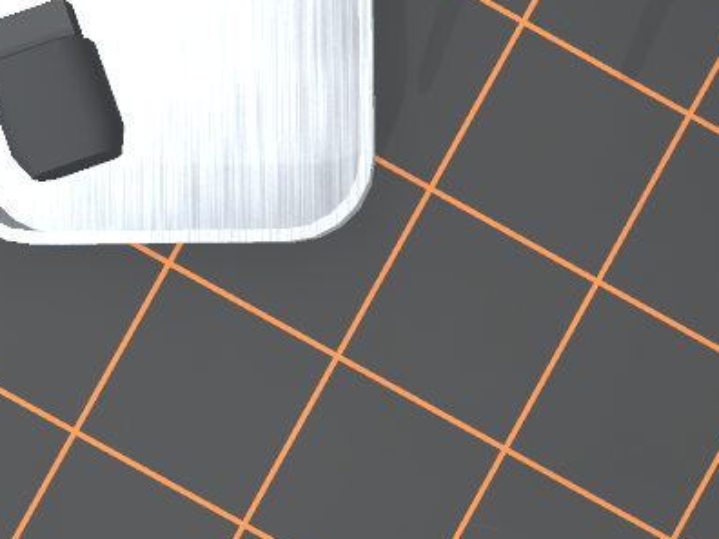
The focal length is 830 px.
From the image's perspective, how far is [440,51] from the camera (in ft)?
0.641

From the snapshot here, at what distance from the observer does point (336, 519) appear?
0.655 feet

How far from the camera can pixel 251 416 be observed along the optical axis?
20.0cm

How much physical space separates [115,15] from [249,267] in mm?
67

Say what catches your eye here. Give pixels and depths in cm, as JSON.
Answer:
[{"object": "tray", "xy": [173, 17], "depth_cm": 19.5}, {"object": "plug", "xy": [49, 91], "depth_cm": 18.3}]

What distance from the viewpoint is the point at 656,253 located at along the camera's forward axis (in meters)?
0.194

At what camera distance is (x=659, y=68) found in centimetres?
19.3

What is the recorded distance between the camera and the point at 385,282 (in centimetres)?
19.8

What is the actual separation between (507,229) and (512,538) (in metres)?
0.074

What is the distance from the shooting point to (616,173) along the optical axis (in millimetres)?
194

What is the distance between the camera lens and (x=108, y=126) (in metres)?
0.185

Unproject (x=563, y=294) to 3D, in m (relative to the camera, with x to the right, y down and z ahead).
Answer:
(0.049, 0.006, 0.196)

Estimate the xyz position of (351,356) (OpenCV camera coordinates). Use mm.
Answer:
(-2, 21, 198)
